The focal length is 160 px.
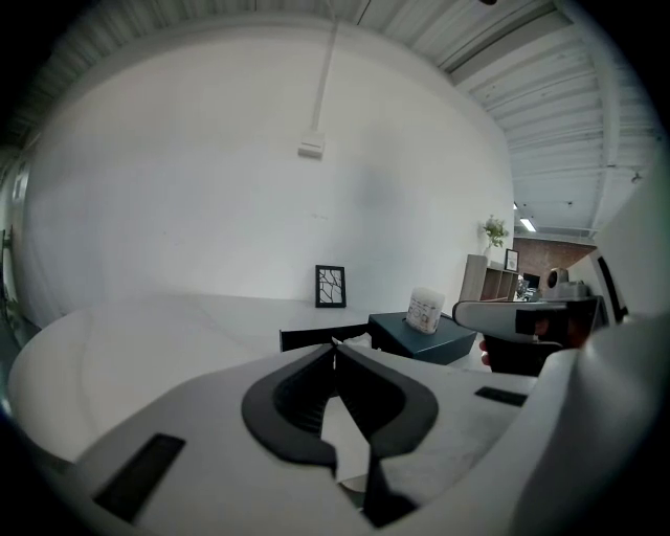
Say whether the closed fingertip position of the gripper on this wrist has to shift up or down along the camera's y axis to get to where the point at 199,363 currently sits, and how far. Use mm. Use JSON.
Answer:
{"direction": "down", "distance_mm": 119}

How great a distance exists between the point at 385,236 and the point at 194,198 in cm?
73.7

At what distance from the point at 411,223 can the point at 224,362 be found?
793mm

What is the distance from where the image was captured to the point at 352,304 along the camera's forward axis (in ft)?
2.104

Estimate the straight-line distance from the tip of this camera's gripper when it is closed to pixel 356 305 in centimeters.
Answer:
55.3

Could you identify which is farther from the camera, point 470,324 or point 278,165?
point 278,165

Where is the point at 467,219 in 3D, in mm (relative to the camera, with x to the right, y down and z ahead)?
(817, -301, 786)

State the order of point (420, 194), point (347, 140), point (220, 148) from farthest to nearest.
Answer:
point (420, 194) → point (347, 140) → point (220, 148)

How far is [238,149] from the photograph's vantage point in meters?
0.421

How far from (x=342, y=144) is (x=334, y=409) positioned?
0.756 metres

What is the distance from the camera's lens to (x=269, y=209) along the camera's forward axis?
49.5 cm

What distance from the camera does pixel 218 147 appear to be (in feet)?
1.303

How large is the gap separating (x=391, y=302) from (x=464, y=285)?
59.6cm

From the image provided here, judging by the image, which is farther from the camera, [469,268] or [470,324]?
[469,268]

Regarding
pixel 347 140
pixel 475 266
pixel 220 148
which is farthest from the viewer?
pixel 475 266

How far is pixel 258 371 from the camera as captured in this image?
2.46 inches

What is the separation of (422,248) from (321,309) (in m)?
0.551

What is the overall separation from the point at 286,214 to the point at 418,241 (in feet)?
1.927

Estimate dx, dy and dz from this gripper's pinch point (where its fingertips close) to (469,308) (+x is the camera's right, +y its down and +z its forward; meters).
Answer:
(0.122, -0.014, 0.014)

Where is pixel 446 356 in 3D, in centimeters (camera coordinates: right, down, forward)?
(22.7, 18.1, 25.8)

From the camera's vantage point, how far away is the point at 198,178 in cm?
40.1

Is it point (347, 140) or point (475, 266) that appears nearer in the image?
point (347, 140)

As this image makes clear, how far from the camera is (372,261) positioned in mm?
634

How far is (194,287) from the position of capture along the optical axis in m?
0.462

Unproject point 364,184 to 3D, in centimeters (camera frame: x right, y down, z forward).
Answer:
(11.6, -32.6, 57.0)

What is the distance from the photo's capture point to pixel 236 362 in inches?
9.18

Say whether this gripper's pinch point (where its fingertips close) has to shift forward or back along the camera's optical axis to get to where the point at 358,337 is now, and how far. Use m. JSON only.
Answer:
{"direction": "forward", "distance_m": 0.217}
